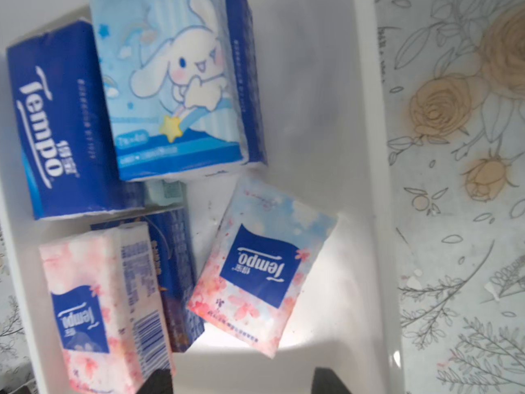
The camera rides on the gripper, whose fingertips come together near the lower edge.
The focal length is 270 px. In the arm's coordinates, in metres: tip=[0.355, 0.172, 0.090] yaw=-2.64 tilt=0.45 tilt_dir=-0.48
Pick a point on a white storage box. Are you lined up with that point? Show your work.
White storage box: at (317, 165)
Going straight down, the gripper lands at: (265, 330)
Offset right in the picture ≈ 0.022 m
Offset up in the picture ≈ 0.077 m
Picture right, in the arm's axes = (cos(yaw), sin(yaw)) = (cos(-2.64), sin(-2.64)) = (-0.877, -0.481)
Picture up, in the arm's axes = (-sin(yaw), cos(yaw)) = (0.481, -0.877)
Move = offset right × picture right + offset up × picture up = 0.022 × (-0.877, -0.481) + 0.077 × (0.481, -0.877) = (0.018, -0.078) m
Target = tip + move = (0.355, 0.172) + (0.018, -0.078) = (0.373, 0.094) m
Distance to move = √(0.018² + (-0.078)²) = 0.080 m
Lined up (within 0.02 m)? 0.080 ≥ 0.02, so no
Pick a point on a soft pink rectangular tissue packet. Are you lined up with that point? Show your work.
Soft pink rectangular tissue packet: at (100, 272)
Going straight down, the gripper lands at: (265, 330)
Offset right in the picture ≈ -0.065 m
Offset up in the picture ≈ 0.031 m
Picture right, in the arm's axes = (cos(yaw), sin(yaw)) = (cos(-2.64), sin(-2.64)) = (-0.877, -0.481)
Picture up, in the arm's axes = (-sin(yaw), cos(yaw)) = (0.481, -0.877)
Move = offset right × picture right + offset up × picture up = -0.065 × (-0.877, -0.481) + 0.031 × (0.481, -0.877) = (0.072, 0.004) m
Target = tip + move = (0.355, 0.172) + (0.072, 0.004) = (0.427, 0.176) m
Distance to move = √(0.072² + 0.004²) = 0.072 m
Lined up (within 0.02 m)? 0.072 ≥ 0.02, so no
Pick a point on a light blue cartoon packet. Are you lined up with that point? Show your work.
Light blue cartoon packet: at (160, 25)
Going straight down, the gripper lands at: (265, 330)
Offset right in the picture ≈ -0.033 m
Offset up in the picture ≈ 0.117 m
Picture right, in the arm's axes = (cos(yaw), sin(yaw)) = (cos(-2.64), sin(-2.64)) = (-0.877, -0.481)
Picture up, in the arm's axes = (-sin(yaw), cos(yaw)) = (0.481, -0.877)
Move = offset right × picture right + offset up × picture up = -0.033 × (-0.877, -0.481) + 0.117 × (0.481, -0.877) = (0.085, -0.087) m
Target = tip + move = (0.355, 0.172) + (0.085, -0.087) = (0.440, 0.085) m
Distance to move = √(0.085² + (-0.087)²) = 0.122 m
Lined up (within 0.02 m)? 0.122 ≥ 0.02, so no
